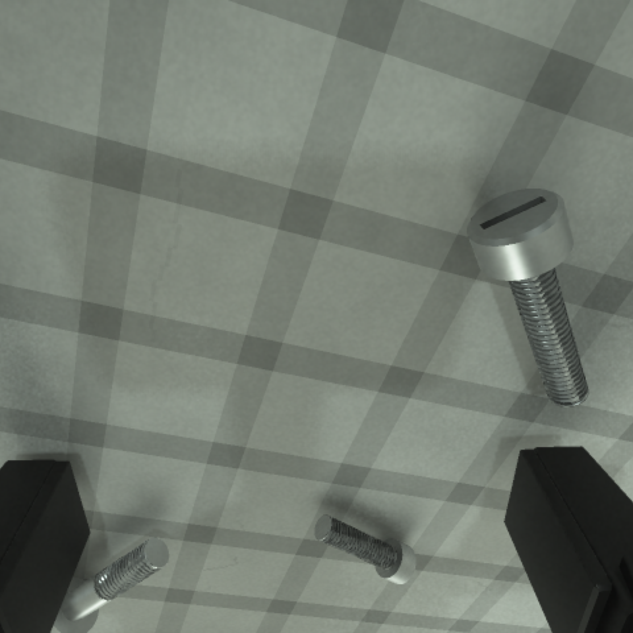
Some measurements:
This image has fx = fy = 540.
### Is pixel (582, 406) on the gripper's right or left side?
Looks like right.

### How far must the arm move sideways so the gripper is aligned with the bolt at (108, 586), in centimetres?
About 3.6 centimetres to the left, I think.

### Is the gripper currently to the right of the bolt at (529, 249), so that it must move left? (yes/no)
No.

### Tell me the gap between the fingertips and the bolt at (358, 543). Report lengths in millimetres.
Something like 21 millimetres.

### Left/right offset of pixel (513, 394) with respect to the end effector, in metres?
0.037 metres to the right, roughly.

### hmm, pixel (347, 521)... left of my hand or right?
It's right for pixel (347, 521).

